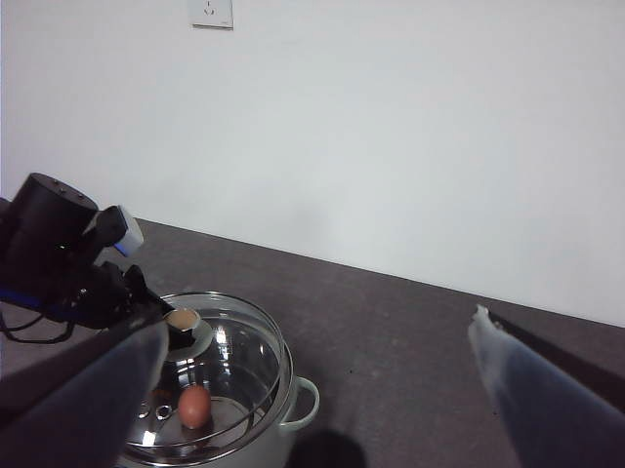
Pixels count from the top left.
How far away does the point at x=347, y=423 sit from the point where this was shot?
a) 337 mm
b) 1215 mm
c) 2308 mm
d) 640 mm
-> d)
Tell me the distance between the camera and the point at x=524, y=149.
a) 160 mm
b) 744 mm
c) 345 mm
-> b)
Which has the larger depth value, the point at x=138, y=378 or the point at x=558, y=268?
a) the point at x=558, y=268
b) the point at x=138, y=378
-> a)
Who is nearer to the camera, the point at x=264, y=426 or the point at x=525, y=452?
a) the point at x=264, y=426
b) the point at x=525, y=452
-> b)
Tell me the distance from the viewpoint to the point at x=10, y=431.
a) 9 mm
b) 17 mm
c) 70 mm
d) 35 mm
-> c)
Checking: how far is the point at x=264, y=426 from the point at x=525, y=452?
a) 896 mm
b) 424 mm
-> b)
